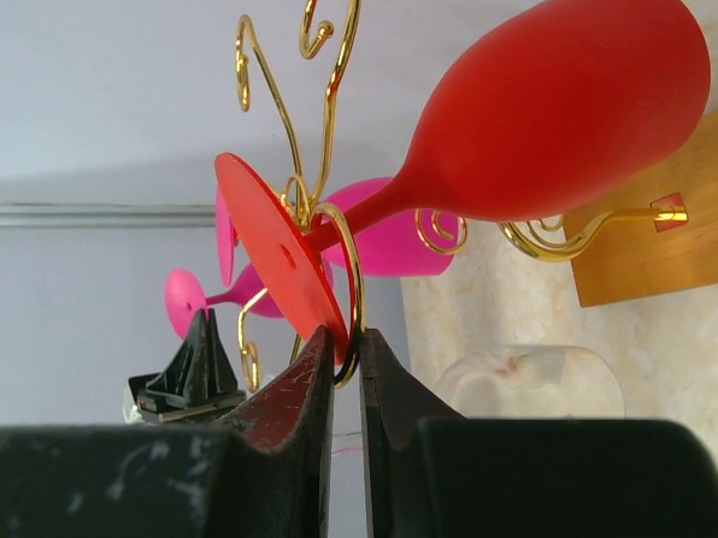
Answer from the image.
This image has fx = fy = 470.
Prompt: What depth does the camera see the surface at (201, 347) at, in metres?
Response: 0.423 metres

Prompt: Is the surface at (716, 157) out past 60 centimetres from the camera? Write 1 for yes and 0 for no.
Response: 0

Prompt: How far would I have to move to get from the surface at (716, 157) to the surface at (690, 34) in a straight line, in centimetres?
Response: 22.2 centimetres

